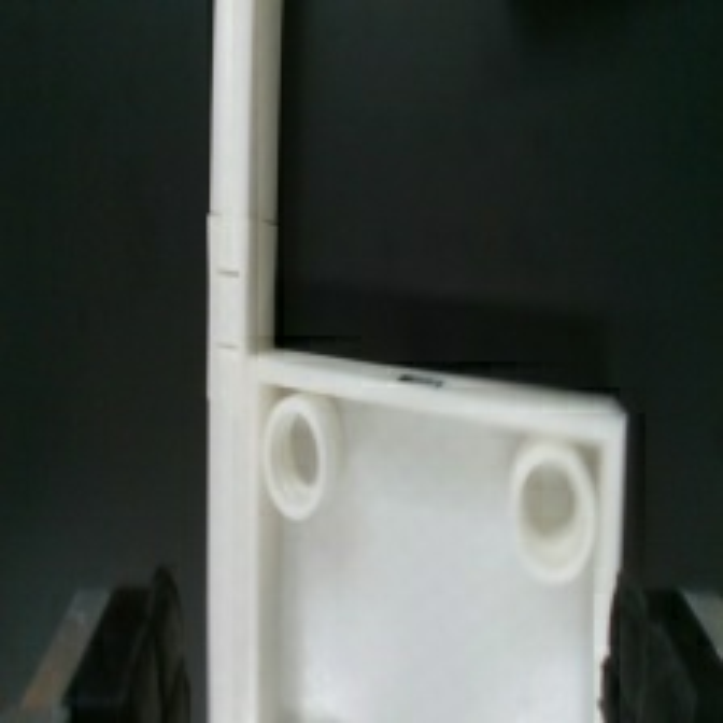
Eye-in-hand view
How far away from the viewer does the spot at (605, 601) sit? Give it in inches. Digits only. 8.0
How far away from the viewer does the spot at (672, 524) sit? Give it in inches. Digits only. 8.7
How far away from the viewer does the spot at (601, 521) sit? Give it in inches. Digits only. 7.9
